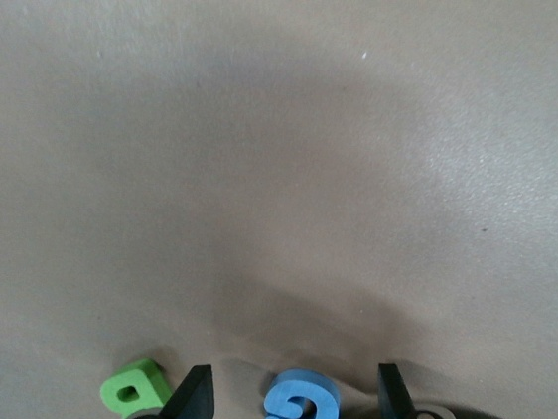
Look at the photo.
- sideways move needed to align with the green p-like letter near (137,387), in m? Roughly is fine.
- Left by 0.07 metres
